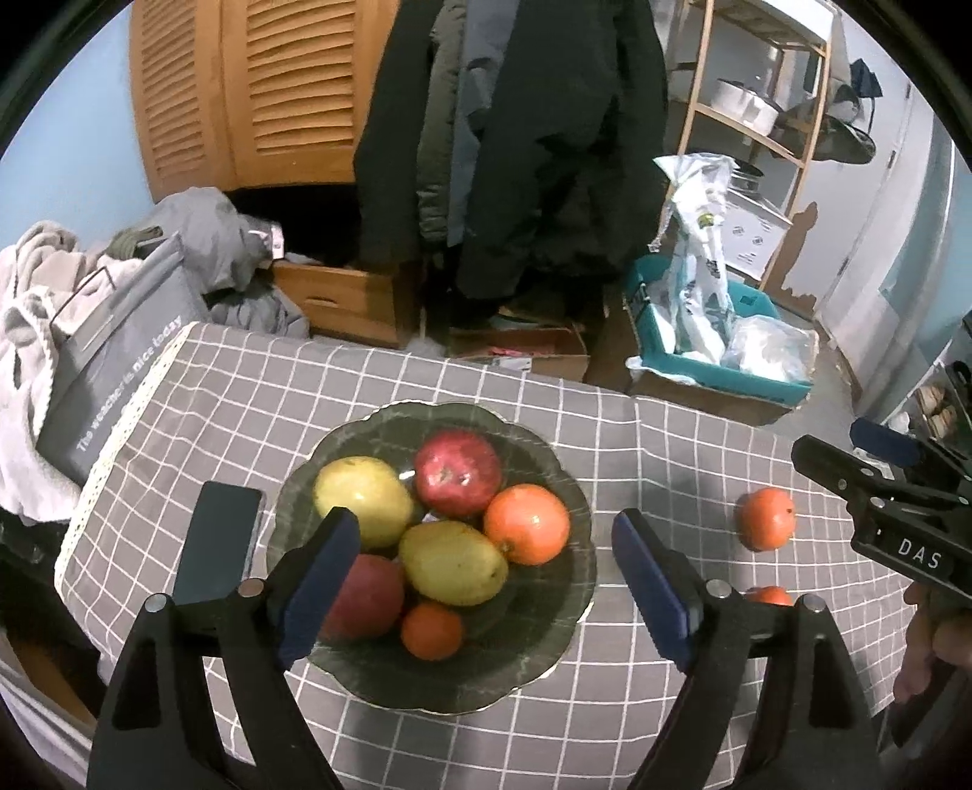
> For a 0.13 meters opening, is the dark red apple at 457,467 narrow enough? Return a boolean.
True
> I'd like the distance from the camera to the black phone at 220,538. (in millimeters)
256 millimeters
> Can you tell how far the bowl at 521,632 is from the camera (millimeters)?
248 millimeters
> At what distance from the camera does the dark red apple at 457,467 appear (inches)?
10.5 inches
